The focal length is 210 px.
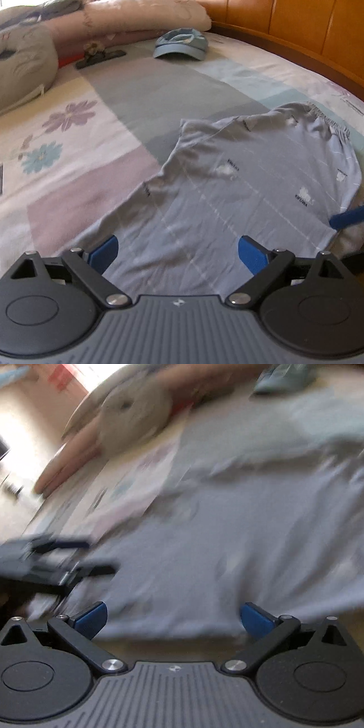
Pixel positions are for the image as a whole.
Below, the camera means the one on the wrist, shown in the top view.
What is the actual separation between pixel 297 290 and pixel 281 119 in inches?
12.73

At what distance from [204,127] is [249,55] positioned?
537 mm

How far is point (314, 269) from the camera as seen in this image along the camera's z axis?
73 mm

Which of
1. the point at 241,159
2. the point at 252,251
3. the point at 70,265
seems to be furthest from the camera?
the point at 241,159

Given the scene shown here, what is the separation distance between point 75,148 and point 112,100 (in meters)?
0.137

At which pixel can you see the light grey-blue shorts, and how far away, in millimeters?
(237,196), 216 millimeters

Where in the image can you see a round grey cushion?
(10, 75)

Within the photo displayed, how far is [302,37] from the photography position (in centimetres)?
57.2

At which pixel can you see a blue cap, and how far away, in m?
(181, 48), 0.507 m

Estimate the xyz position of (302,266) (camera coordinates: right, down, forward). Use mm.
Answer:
(57, 39, 81)

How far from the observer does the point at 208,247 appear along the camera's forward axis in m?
0.178

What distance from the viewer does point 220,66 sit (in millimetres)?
497

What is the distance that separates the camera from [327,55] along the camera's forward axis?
1.730 feet

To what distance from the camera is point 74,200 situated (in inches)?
8.29

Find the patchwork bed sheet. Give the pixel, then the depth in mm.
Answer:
[69, 157], 258 mm

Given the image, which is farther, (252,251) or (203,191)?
(203,191)

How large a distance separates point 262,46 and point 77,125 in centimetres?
83.5

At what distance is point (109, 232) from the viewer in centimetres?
17.9

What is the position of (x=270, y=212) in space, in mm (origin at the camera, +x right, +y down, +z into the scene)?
(92, 31, 204)

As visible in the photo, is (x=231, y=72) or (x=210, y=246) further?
(x=231, y=72)

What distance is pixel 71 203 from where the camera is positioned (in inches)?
8.20
